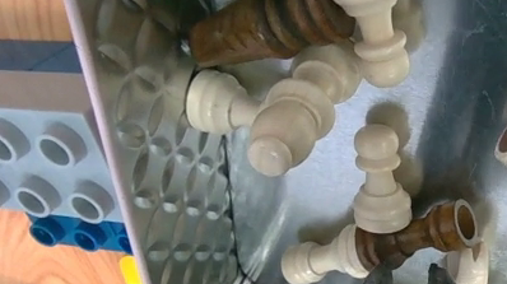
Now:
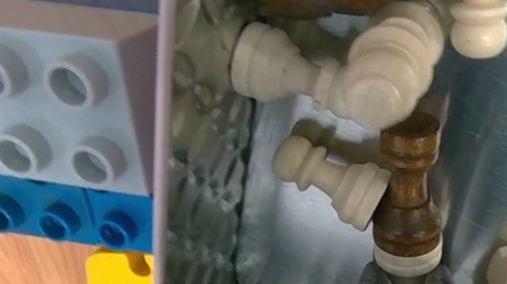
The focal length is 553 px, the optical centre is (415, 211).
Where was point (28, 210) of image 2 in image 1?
[66, 227]
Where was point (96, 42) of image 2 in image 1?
[67, 115]
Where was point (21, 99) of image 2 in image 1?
[25, 162]
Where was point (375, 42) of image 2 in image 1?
[276, 96]
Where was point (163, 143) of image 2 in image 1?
[123, 192]
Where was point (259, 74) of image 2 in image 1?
[208, 116]
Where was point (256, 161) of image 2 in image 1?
[236, 171]
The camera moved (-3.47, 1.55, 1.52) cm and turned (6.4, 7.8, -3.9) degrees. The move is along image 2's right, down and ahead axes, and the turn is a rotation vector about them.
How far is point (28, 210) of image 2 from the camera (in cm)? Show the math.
In image 1: (66, 227)
Lens distortion: small
With the camera's turn undone = (66, 227) rotated by (-6.4, -7.8, 3.9) degrees = (-56, 265)
Parallax in x = -56 - 28 = -84 px
Pixels from centre = -56 - 415 = -471 px
Depth = (focal length * move right - pixels from centre * move ahead) / parallax = (553 * (-3.47) - (-471) * 1.52) / (-84) = (-1918.91 - (-715.92)) / (-84) = -1202.99 / (-84) = 14.3 cm
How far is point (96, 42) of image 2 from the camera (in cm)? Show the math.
In image 1: (67, 115)
Lens distortion: small
With the camera's turn undone = (67, 115) rotated by (-6.4, -7.8, 3.9) degrees = (-35, 143)
Parallax in x = -35 - 96 = -131 px
Pixels from centre = -35 - 415 = -450 px
Depth = (focal length * move right - pixels from centre * move ahead) / parallax = (553 * (-3.47) - (-450) * 1.52) / (-131) = (-1918.91 - (-684)) / (-131) = -1234.91 / (-131) = 9.4 cm
